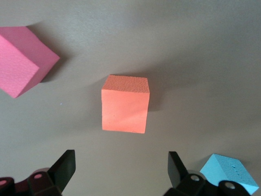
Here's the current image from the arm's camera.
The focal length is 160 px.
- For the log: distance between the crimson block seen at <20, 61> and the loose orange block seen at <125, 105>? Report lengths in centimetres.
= 13.4
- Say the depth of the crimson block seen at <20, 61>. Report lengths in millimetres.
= 183
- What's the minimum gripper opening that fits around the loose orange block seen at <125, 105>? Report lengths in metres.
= 0.060
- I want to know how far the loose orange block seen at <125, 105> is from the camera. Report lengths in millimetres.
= 203
